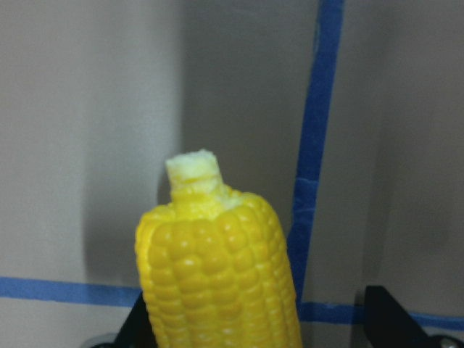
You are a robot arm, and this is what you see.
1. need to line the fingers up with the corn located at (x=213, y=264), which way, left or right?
Left.
